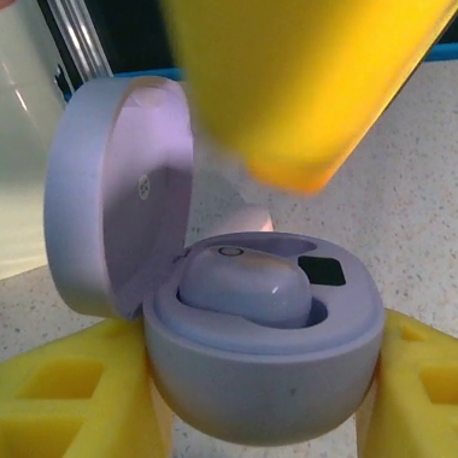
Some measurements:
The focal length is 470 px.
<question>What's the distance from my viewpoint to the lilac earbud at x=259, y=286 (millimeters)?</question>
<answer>about 69 mm</answer>
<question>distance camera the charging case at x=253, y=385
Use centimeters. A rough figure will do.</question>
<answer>about 6 cm</answer>
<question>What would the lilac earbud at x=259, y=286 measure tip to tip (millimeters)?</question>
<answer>about 20 mm</answer>
